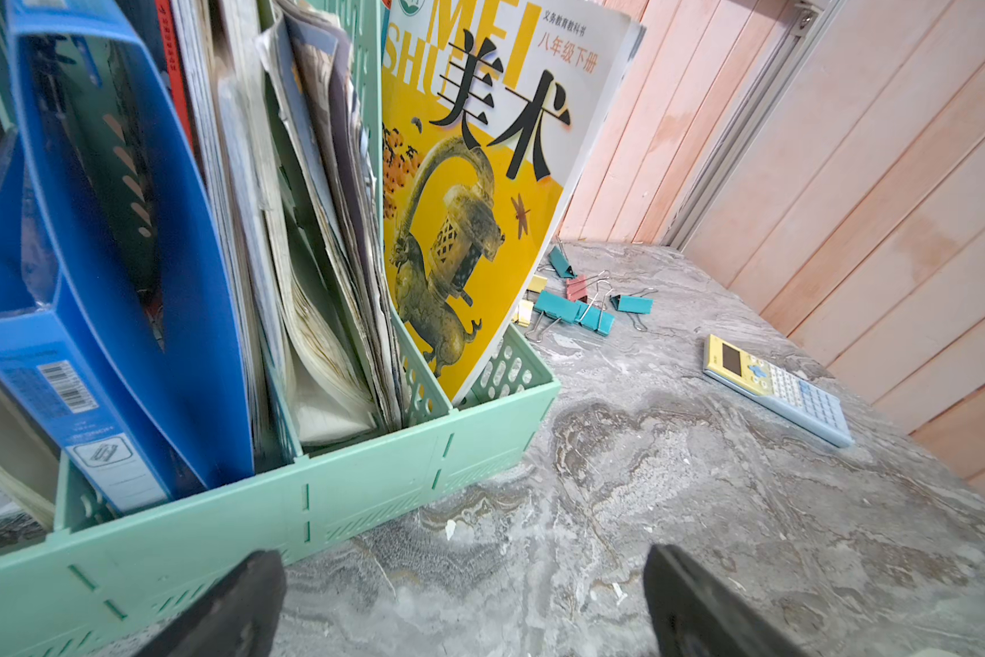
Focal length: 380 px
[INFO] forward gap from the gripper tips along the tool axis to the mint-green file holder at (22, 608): 2 centimetres.
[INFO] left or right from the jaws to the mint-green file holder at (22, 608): Left.
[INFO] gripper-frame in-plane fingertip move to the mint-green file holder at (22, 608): 16 centimetres to the left / 5 centimetres down.
